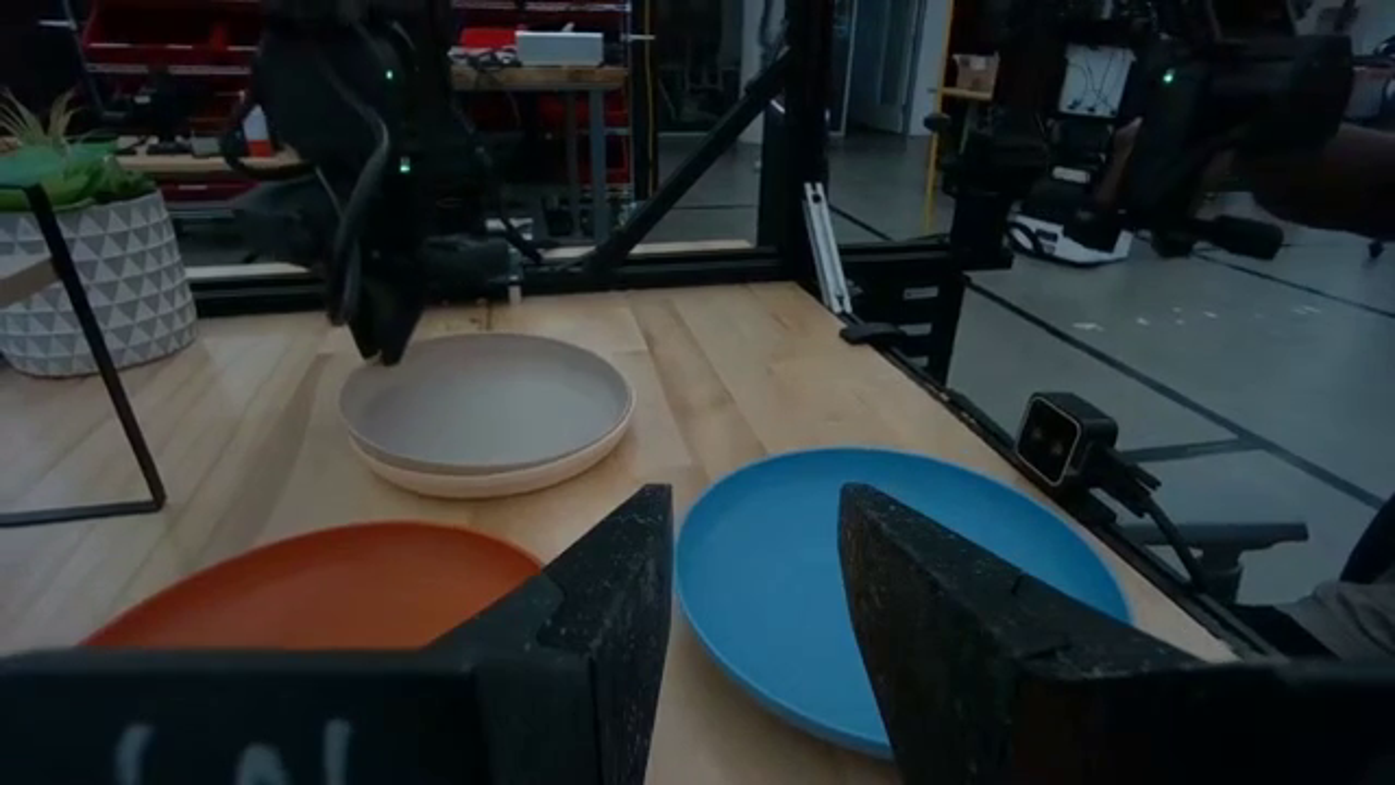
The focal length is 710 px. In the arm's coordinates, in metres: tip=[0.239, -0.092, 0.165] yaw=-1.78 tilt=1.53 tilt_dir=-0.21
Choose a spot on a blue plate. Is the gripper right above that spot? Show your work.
Blue plate: pixel (796, 572)
Going straight down, the gripper lands: below the picture
Error right in the picture ≈ 0.042 m
Error up in the picture ≈ 0.197 m
Picture right, in the arm's axes = (cos(yaw), sin(yaw)) = (cos(-1.78), sin(-1.78)) = (-0.208, -0.978)
Picture up, in the arm's axes = (-sin(yaw), cos(yaw)) = (0.978, -0.208)
Move = error right × picture right + error up × picture up = 0.042 × (-0.208, -0.978) + 0.197 × (0.978, -0.208) = (0.184, -0.082) m
Target = tip + move = (0.239, -0.092) + (0.184, -0.082) = (0.423, -0.174) m
Length of the move = √(0.184² + (-0.082)²) = 0.201 m
Lined up (within 0.02 m)? 0.201 ≥ 0.02, so no
